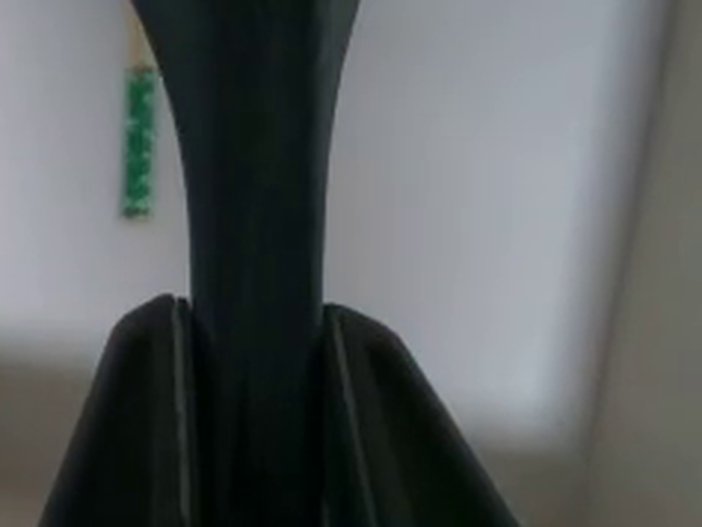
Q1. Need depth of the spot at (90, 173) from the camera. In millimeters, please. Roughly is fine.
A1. about 480 millimetres

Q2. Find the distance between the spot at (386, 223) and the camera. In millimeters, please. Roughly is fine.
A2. about 496 millimetres

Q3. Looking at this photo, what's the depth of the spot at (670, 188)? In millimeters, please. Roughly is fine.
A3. about 451 millimetres

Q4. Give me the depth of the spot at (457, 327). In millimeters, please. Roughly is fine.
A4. about 497 millimetres

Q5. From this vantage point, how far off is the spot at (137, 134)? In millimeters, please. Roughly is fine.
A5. about 478 millimetres

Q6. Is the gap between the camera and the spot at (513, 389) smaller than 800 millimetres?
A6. yes

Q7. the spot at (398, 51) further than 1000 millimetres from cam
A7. no

